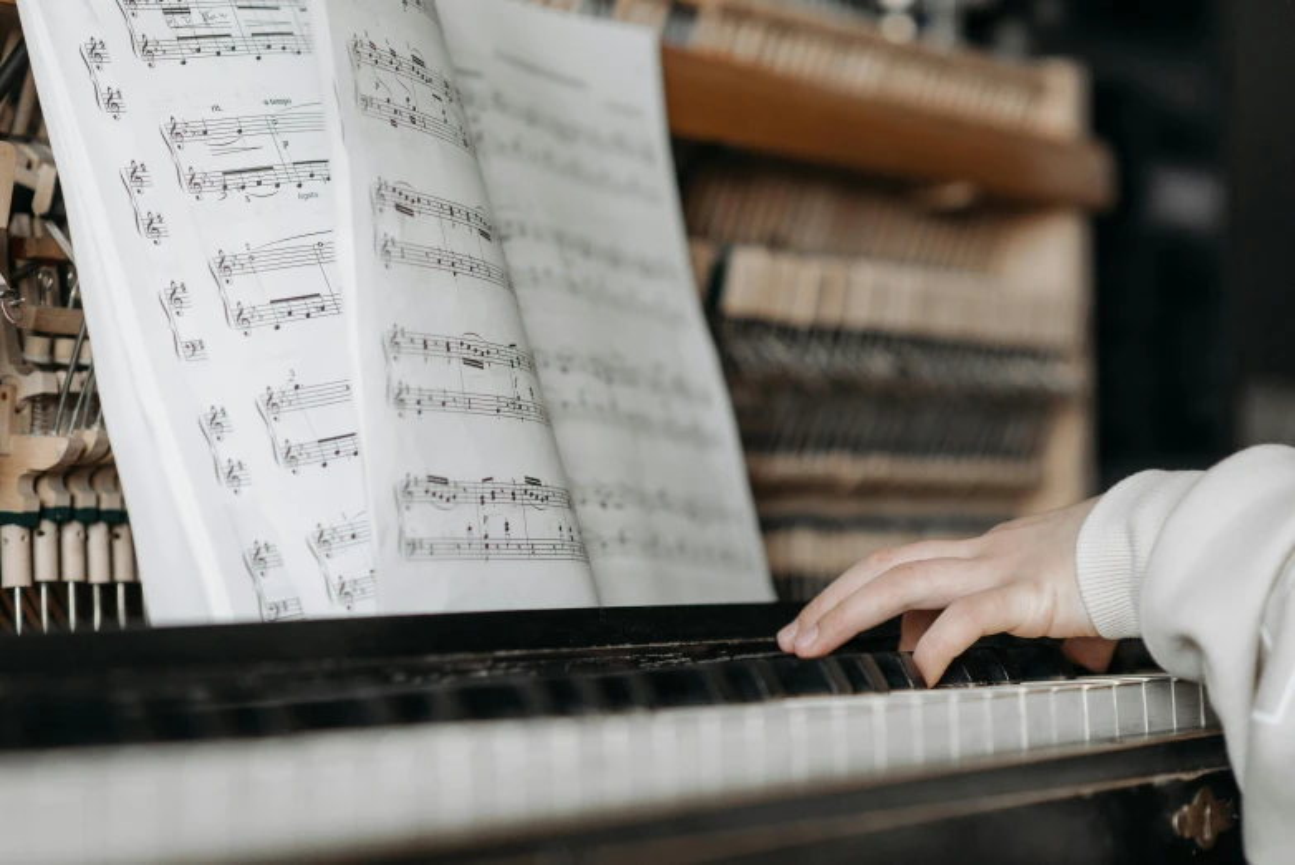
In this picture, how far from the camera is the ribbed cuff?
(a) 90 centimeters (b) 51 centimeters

a

